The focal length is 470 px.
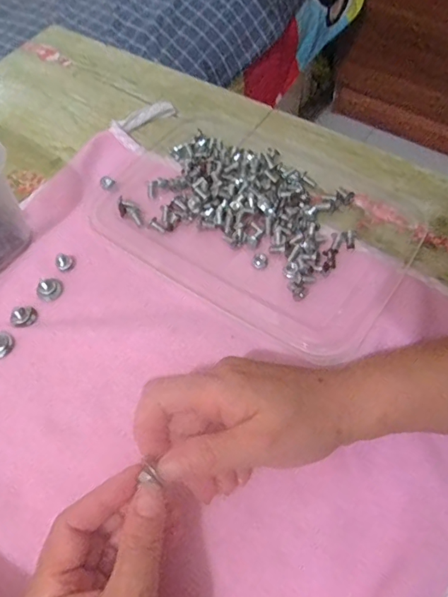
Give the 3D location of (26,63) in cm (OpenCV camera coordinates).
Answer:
(-20.9, -24.8, 49.7)

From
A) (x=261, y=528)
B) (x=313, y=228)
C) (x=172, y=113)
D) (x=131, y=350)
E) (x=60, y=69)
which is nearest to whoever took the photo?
(x=261, y=528)

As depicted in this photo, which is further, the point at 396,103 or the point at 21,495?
the point at 396,103

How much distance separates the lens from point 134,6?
708mm

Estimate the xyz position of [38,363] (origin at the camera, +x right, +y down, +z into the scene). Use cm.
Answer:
(-12.5, 4.3, 31.6)

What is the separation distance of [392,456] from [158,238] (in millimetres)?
218

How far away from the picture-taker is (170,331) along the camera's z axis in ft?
1.04

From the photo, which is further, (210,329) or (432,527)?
(210,329)

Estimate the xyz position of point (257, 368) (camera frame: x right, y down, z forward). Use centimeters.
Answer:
(1.7, 3.6, 24.2)

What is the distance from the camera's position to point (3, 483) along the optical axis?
0.914 feet

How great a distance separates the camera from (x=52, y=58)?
1.642ft

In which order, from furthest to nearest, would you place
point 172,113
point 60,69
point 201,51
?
1. point 201,51
2. point 60,69
3. point 172,113

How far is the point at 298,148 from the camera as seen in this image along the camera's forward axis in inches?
15.67

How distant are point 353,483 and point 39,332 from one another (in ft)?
0.73

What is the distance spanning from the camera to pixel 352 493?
26.1 cm

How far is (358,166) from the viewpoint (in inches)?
15.12

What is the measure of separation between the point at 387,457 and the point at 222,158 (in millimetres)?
250

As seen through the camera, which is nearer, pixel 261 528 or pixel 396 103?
pixel 261 528

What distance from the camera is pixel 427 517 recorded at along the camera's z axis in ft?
0.82

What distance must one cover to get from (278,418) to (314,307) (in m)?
0.11

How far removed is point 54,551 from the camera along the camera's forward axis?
0.705 ft

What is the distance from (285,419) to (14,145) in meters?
0.36

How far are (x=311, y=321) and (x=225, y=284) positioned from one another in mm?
66
